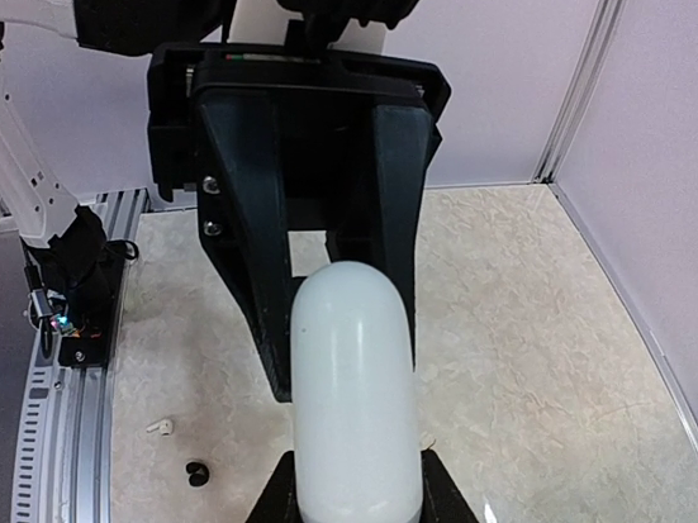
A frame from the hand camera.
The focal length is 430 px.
* **lens-to-spot at 248,431 distance:** 0.42m
* **lens-to-spot at 542,137 distance:** 0.71m
* **lens-to-spot at 528,55 distance:** 0.58m
* **lens-to-spot at 138,63 distance:** 0.50m
* **lens-to-spot at 373,110 distance:** 0.12m
* **lens-to-spot at 577,440 distance:** 0.43m
